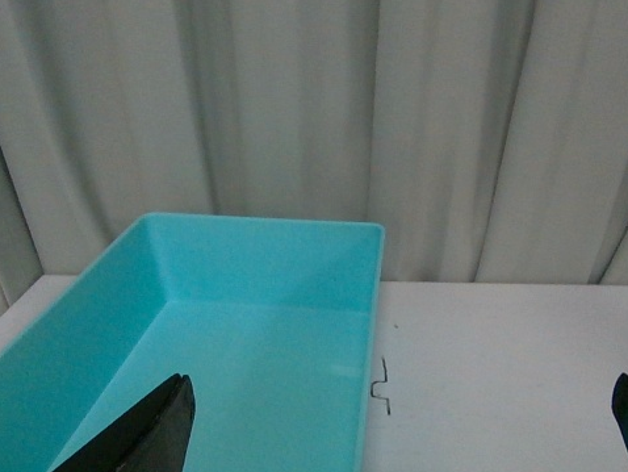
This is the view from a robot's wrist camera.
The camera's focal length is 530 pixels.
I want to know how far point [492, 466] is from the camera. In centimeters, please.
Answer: 37.2
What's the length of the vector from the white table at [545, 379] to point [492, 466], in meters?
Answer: 0.120
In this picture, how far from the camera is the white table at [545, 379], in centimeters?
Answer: 45.3
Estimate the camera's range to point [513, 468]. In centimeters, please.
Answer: 36.9
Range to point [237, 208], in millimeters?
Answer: 562
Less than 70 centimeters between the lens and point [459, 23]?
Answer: Yes.
